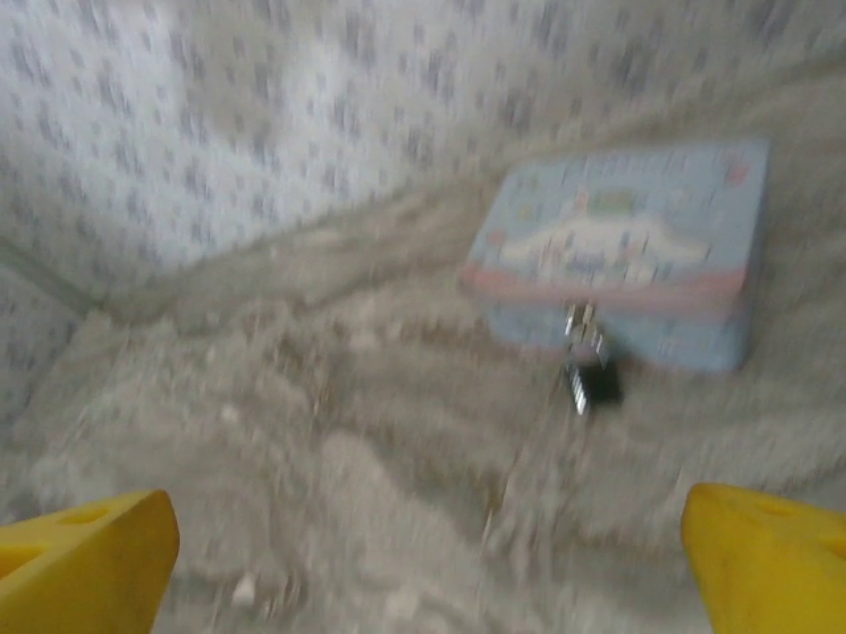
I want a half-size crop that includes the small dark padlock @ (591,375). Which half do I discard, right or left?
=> left
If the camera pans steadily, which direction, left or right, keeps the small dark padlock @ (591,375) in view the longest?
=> right
